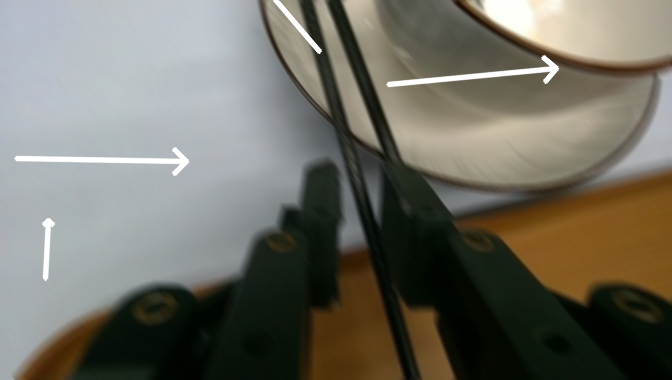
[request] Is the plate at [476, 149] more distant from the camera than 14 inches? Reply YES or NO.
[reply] NO.
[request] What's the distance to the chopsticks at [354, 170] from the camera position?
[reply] It's roughly 3.9 inches from the lens.
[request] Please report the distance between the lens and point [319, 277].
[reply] About 3.1 inches from the camera.
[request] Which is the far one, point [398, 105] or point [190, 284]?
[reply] Point [398, 105], it's more distant.
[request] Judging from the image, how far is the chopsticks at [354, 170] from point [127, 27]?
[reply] It comes to 5.3 inches.
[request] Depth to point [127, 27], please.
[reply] It's 6.1 inches away.
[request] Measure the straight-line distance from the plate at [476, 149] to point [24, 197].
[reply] That's roughly 7.1 inches.
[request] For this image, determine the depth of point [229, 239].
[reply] 5.2 inches, roughly.
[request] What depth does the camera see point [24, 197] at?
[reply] Depth: 5.0 inches.
